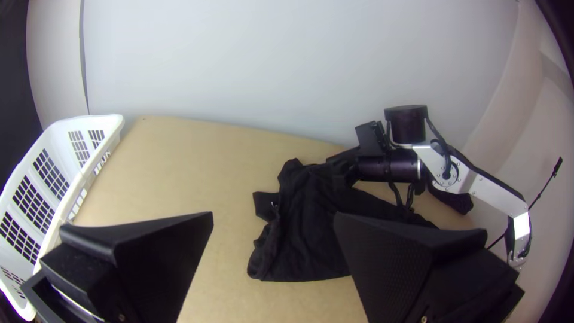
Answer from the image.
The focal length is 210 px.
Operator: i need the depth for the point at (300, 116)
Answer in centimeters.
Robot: Around 67.4 cm.
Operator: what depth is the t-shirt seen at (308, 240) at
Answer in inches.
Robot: I'd say 13.5 in.
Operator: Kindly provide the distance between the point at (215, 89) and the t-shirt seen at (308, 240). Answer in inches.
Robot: 20.2 in or so.
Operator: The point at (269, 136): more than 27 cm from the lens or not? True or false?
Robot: true
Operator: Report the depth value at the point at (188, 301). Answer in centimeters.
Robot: About 22.9 cm from the camera.
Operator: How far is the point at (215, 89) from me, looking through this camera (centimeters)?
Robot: The depth is 60.1 cm.
